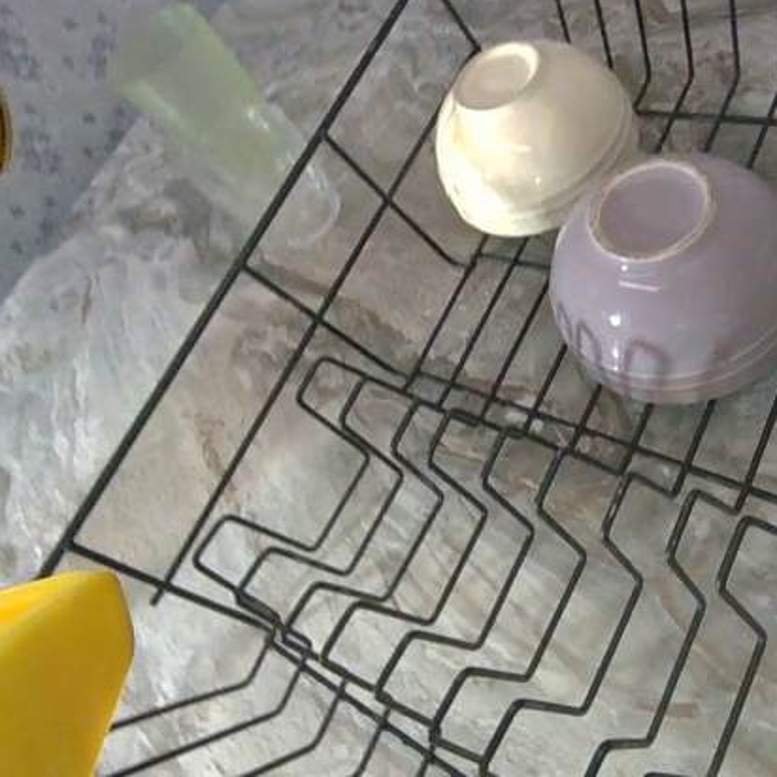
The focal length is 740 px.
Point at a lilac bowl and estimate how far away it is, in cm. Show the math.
Position in the image: (679, 259)
Edges: (679, 155), (679, 402)
Apparent size = 402 - 155 = 247 px
Physical size: about 10.1 cm
Distance from the camera = focal length * physical size / apparent size = 740 * 10.1 / 247 = 30.3 cm
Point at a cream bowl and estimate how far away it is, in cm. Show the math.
Position in the image: (538, 121)
Edges: (452, 205), (596, 61)
Apparent size = sqrt((596 - 452)^2 + (205 - 61)^2) = 204 px
Physical size: about 10.6 cm
Distance from the camera = focal length * physical size / apparent size = 740 * 10.6 / 204 = 38.5 cm
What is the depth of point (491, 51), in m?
0.389
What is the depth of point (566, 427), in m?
0.337
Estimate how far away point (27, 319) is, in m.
0.617
